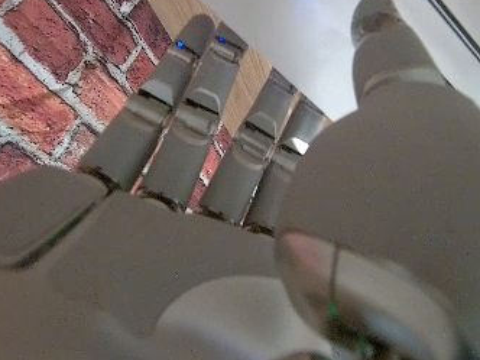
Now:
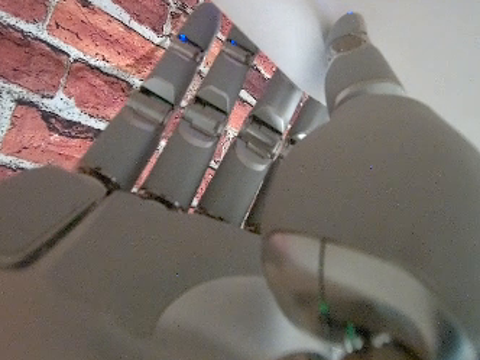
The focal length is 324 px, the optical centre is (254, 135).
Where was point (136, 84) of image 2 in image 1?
[2, 129]
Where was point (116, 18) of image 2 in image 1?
[2, 43]
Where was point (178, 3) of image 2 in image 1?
[99, 54]
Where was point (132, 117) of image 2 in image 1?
moved
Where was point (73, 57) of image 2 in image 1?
out of view
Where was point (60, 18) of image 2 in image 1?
out of view
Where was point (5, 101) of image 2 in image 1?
out of view
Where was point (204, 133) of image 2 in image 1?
moved
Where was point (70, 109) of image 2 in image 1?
out of view
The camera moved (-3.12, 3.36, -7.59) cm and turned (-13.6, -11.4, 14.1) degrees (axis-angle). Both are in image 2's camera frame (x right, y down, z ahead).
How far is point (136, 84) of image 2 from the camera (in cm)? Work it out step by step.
Match in image 1: (2, 129)
Lens distortion: small
With the camera's turn undone = (2, 129) rotated by (13.6, 11.4, -14.1) degrees = (87, 105)
Disparity in x = 87 - 136 = -49 px
Pixels from centre = 87 - 254 = -167 px
Depth = (focal length * move right - pixels from centre * move ahead) / disparity = (324 * (-3.12) - (-167) * (-7.59)) / (-49) = (-1010.88 - 1267.53) / (-49) = -2278.41 / (-49) = 46.5 cm
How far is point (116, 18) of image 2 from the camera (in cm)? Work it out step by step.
Match in image 1: (2, 43)
Lens distortion: small, but non-square pixels can throw off triangulation
Depth by eye ≈ 44.3 cm
